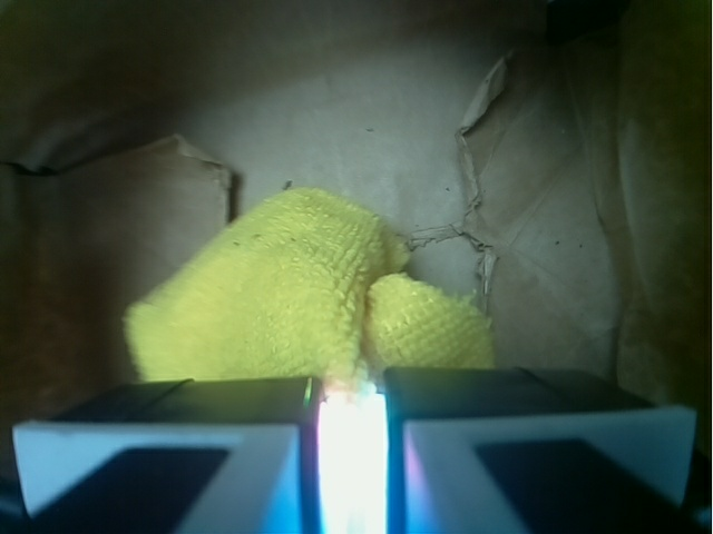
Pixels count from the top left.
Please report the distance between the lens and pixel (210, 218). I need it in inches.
That's 6.3 inches.
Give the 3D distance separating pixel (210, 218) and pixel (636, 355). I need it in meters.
Around 0.174 meters, point to point.
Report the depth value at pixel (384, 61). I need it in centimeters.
The camera is 14.6 centimeters from pixel (384, 61).
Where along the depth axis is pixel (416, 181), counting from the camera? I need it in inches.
5.9 inches from the camera.
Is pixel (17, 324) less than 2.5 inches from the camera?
no
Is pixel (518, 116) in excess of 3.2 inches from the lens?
yes
